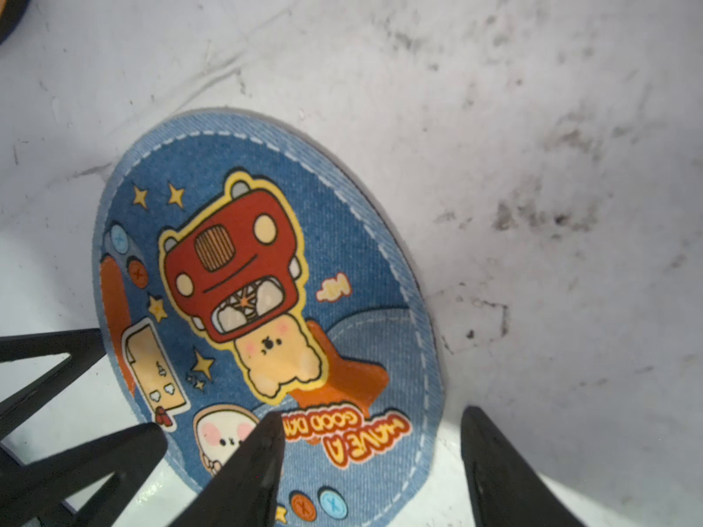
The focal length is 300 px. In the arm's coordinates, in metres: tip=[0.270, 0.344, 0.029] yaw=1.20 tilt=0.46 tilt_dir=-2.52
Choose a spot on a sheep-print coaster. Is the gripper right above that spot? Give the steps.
Sheep-print coaster: at (262, 308)
Where the gripper would land: (384, 404)
Gap right in the image ≈ -0.049 m
Gap up in the image ≈ 0.028 m
Image right, in the arm's axes = (cos(yaw), sin(yaw)) = (cos(1.20), sin(1.20)) = (0.362, 0.932)
Image up, in the arm's axes = (-sin(yaw), cos(yaw)) = (-0.932, 0.362)
Move = gap right × image right + gap up × image up = -0.049 × (0.362, 0.932) + 0.028 × (-0.932, 0.362) = (-0.044, -0.036) m
Goal = tip + move = (0.270, 0.344) + (-0.044, -0.036) = (0.226, 0.308) m
Distance to move = √((-0.044)² + (-0.036)²) = 0.057 m
Lined up (within 0.02 m)? 0.057 ≥ 0.02, so no
